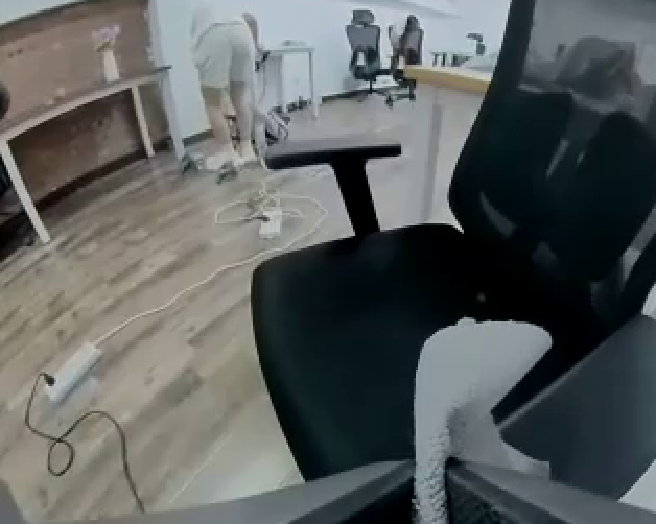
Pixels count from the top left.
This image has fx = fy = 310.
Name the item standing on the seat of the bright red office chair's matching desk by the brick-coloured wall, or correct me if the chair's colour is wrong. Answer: The large office chair is black, not red.
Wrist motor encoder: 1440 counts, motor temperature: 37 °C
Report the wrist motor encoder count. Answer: 1440 counts
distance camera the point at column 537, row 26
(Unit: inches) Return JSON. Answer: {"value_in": 15.8}
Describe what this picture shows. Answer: A room with a wood-look floor, a black office chair with a pale cloth in front of it, power strips and cables on the floor, and a person bending over near a table in the background.
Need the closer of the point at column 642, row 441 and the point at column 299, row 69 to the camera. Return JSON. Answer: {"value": "point at column 642, row 441"}
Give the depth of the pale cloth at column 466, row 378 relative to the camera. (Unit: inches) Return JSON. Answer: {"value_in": 4.1}
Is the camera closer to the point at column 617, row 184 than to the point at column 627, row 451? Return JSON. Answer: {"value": false}
